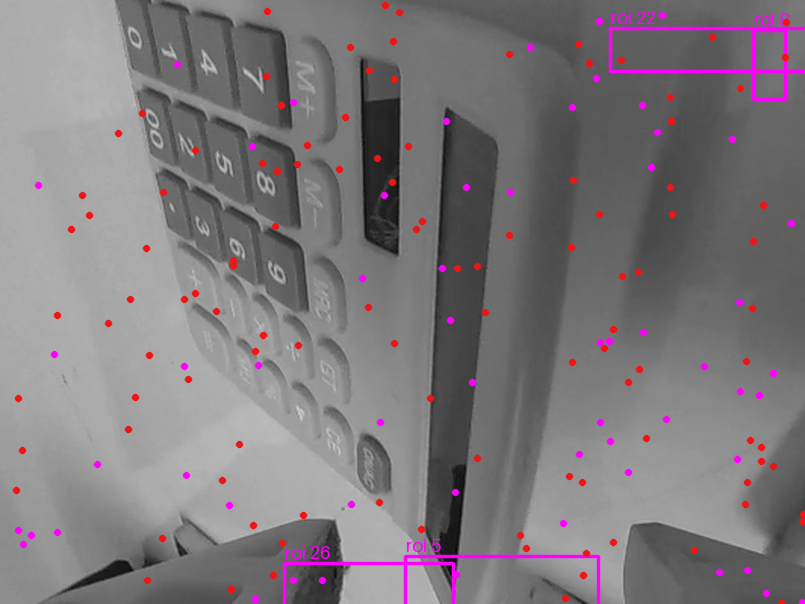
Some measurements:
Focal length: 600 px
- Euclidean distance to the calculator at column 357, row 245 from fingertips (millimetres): 60
